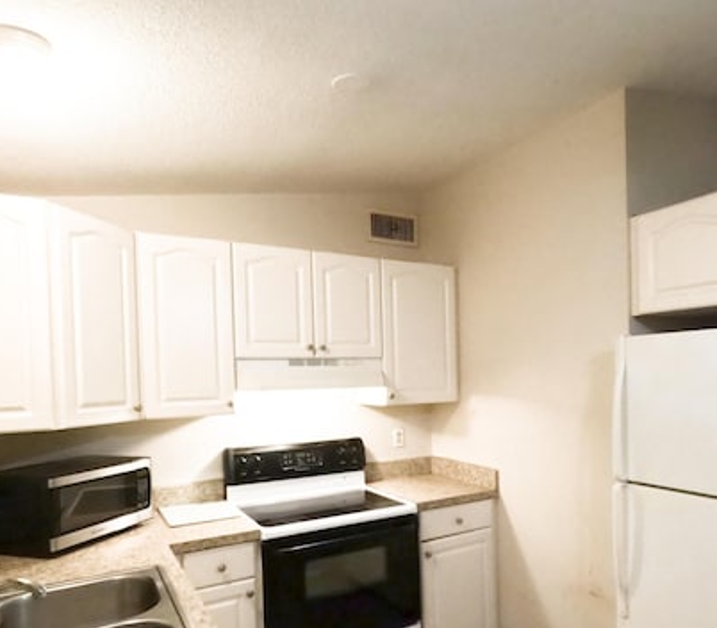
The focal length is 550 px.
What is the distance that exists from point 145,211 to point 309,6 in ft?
4.91

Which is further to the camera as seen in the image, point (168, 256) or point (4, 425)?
point (168, 256)

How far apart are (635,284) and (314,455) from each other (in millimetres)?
1698

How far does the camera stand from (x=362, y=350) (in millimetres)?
2695

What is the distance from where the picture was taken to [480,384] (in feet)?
9.10

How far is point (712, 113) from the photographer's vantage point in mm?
2208

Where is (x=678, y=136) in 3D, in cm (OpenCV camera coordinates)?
(126, -69, 212)

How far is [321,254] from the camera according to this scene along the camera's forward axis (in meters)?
2.66

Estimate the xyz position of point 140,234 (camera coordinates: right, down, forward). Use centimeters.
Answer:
(-86, -30, 236)

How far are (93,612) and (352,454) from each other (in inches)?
55.8

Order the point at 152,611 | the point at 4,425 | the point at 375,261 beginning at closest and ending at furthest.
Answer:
the point at 152,611
the point at 4,425
the point at 375,261

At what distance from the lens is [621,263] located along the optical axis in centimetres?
201

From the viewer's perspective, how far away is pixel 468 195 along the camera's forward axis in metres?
2.92

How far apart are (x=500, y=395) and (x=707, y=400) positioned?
115 cm

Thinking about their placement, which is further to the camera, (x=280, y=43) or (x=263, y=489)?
(x=263, y=489)

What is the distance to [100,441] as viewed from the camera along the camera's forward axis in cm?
249

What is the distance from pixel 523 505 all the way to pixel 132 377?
180 cm

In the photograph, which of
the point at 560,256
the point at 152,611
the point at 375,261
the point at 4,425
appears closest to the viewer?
the point at 152,611

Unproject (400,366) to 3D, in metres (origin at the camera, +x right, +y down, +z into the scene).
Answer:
(0.22, 0.28, 2.78)

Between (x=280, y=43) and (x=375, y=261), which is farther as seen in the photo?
(x=375, y=261)

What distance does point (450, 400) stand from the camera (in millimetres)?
2893

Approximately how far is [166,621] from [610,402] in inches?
66.0

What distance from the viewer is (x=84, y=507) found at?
2.06 meters
